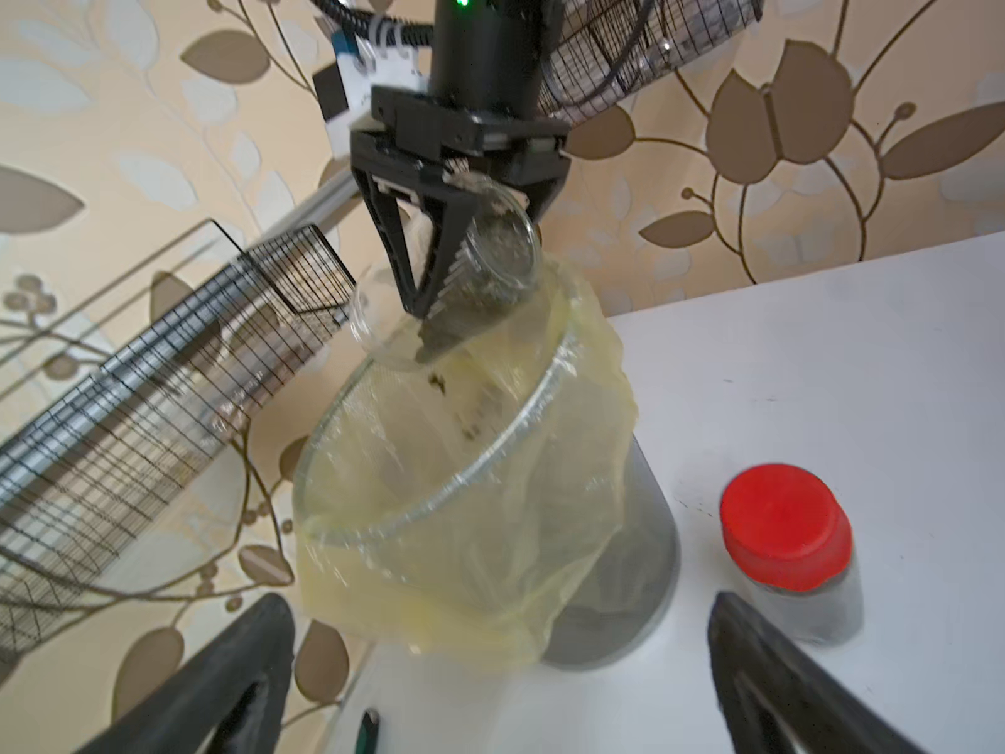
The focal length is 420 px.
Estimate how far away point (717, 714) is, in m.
0.316
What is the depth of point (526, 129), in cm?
21.1
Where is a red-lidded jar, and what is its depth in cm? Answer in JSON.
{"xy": [788, 535], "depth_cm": 25.2}
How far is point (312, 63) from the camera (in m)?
0.607
